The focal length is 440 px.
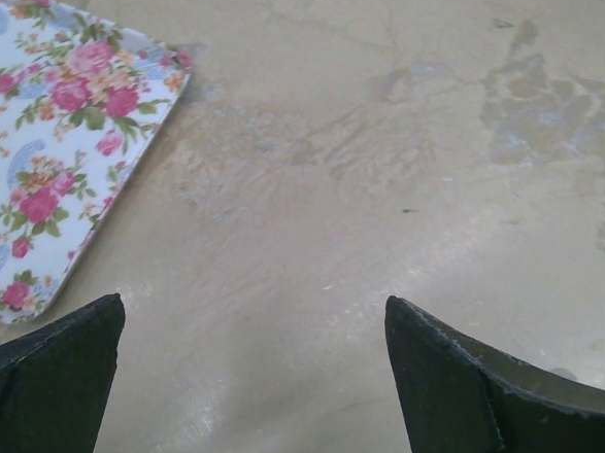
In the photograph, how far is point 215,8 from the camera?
336mm

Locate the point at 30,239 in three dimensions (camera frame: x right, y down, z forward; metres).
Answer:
(-0.179, 0.008, 0.279)

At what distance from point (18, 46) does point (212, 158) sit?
18.5 centimetres

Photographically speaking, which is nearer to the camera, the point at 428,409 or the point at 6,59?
the point at 428,409

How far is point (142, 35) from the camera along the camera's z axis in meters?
0.309

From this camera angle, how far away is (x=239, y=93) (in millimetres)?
312

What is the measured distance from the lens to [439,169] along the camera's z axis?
289mm

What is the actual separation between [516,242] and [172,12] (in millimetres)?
294

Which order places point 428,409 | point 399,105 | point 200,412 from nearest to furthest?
point 428,409, point 200,412, point 399,105

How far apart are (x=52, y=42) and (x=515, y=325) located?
14.82 inches

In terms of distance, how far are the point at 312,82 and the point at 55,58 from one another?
0.195 metres

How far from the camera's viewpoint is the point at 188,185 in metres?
0.291

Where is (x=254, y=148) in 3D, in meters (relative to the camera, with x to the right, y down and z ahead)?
(-0.033, -0.052, 0.298)

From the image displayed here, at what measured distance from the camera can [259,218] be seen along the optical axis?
282 mm

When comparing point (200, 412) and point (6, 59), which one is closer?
point (200, 412)

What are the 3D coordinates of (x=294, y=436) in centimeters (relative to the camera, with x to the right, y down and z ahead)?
(-0.5, 11.6, 24.2)

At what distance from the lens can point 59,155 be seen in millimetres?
297

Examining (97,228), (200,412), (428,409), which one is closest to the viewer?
(428,409)

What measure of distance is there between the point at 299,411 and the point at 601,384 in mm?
166

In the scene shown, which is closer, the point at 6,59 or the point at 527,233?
the point at 527,233

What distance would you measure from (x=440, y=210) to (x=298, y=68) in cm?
14.0

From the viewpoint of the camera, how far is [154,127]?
0.301 m

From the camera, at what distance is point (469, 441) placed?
0.287 ft
